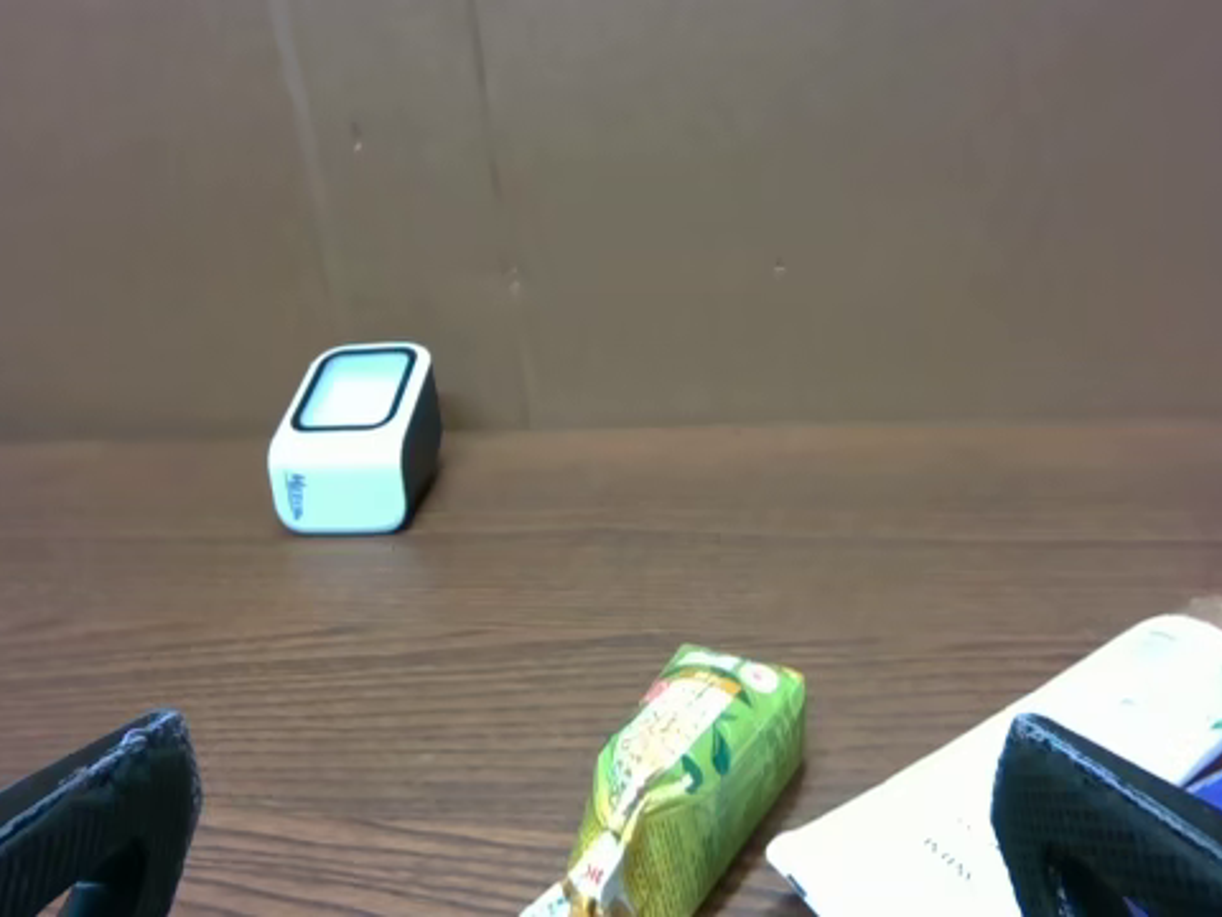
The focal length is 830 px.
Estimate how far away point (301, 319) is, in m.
0.65
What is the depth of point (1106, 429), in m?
0.56
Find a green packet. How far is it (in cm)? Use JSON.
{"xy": [696, 765], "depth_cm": 26.2}
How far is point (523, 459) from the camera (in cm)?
60.9
